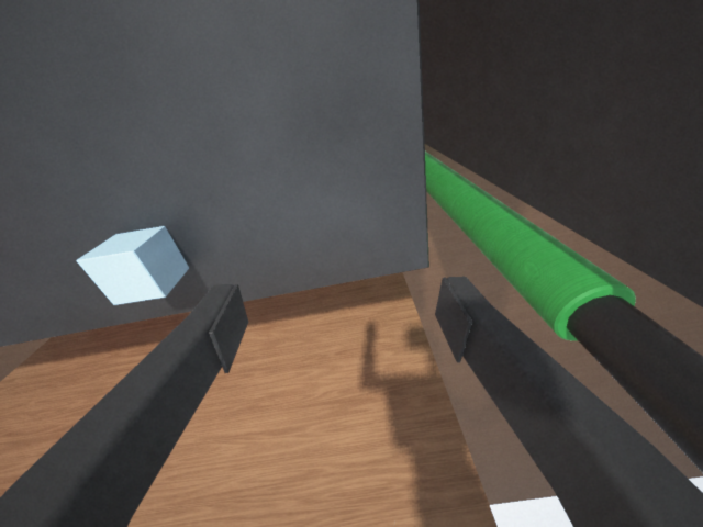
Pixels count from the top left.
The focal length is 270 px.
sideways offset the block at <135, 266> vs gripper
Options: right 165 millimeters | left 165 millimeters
left 165 millimeters

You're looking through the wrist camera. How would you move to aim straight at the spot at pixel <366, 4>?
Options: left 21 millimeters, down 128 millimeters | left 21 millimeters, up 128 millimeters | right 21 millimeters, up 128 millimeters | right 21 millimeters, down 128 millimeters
right 21 millimeters, up 128 millimeters

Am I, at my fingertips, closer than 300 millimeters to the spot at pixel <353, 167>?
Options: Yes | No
Yes

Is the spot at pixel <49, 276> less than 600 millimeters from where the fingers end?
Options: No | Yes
Yes

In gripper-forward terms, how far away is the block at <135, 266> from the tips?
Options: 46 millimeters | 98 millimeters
98 millimeters

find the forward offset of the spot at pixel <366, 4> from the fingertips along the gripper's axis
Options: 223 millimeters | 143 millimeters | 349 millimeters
143 millimeters

